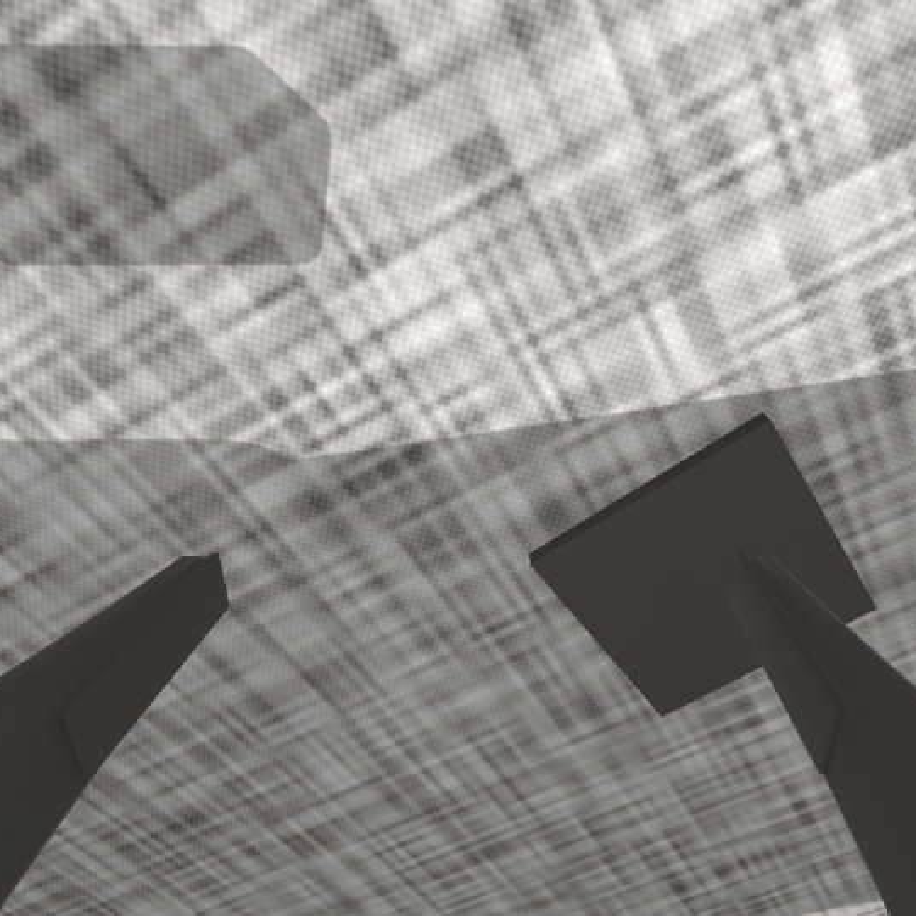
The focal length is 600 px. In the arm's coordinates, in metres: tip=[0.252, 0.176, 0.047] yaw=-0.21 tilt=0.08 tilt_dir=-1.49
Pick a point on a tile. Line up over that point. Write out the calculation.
Tile: at (684, 564)
Spot straight below the gripper: (491, 472)
Gap right in the picture: about 0.056 m
Gap up in the picture: about -0.027 m
Picture right, in the arm's axes = (cos(yaw), sin(yaw)) = (cos(-0.21), sin(-0.21)) = (0.978, -0.208)
Picture up, in the arm's axes = (-sin(yaw), cos(yaw)) = (0.208, 0.978)
Move = gap right * picture right + gap up * picture up = 0.056 * (0.978, -0.208) + (-0.027) * (0.208, 0.978) = (0.049, -0.038) m
Goal = tip + move = (0.252, 0.176) + (0.049, -0.038) = (0.301, 0.138) m
Length of the move = sqrt(0.049^2 + (-0.038)^2) = 0.062 m
Lined up already (within 0.02 m)? 0.062 >= 0.02, so no
